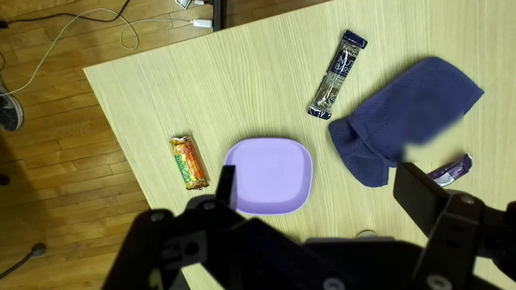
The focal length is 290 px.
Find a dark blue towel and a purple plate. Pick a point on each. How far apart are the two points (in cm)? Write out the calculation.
Dark blue towel: pixel (432, 95), depth ≈ 56.8 cm
Purple plate: pixel (271, 160), depth ≈ 62.9 cm
Difference in the image plane ≈ 33.5 cm
Depth difference = 62.9 − 56.8 = 6.1 cm
Total distance = √(difference in the image plane² + depth difference²) = √(33.5² + 6.1²) = 34.1 cm
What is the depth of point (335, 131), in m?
0.584
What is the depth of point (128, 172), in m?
1.446
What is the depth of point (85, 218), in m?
1.554
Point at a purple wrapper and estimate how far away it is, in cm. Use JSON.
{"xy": [454, 170], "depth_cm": 62.1}
